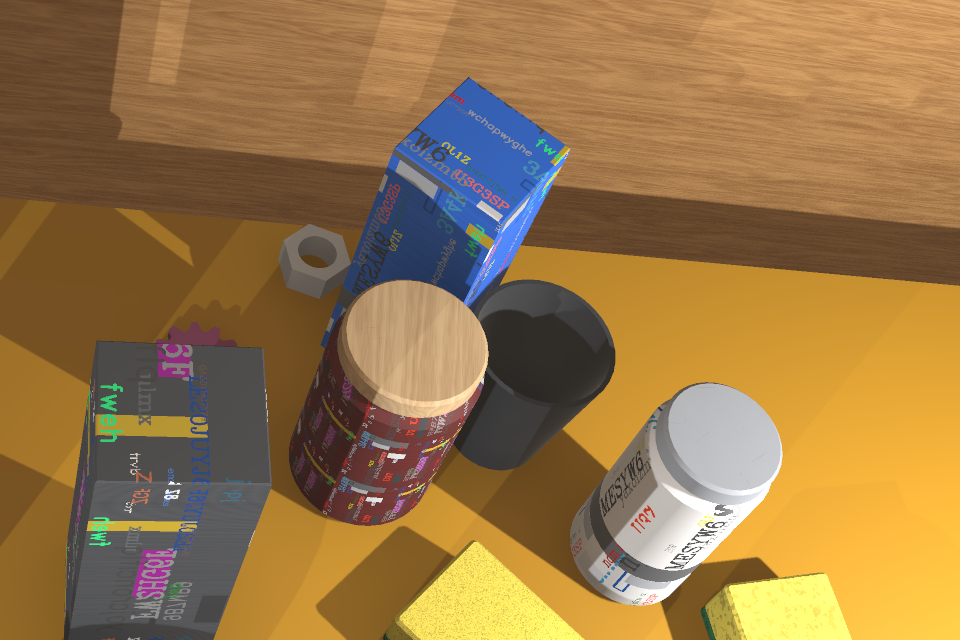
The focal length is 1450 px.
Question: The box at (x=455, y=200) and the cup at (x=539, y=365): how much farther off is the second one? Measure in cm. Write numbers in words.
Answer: fourteen centimetres

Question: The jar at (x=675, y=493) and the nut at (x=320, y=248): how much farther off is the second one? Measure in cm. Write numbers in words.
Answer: seventeen centimetres

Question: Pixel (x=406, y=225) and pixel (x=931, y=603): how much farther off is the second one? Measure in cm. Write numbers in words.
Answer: fourteen centimetres

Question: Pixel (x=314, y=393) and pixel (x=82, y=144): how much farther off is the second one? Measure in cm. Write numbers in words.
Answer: thirty-two centimetres

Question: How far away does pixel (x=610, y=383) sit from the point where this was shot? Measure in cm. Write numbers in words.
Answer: ninety-five centimetres

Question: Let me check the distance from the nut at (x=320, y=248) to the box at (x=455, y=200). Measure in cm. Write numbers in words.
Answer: twenty centimetres

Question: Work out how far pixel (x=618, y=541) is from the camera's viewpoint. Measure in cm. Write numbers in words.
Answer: eighty-one centimetres

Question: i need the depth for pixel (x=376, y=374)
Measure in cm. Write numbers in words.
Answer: seventy-three centimetres

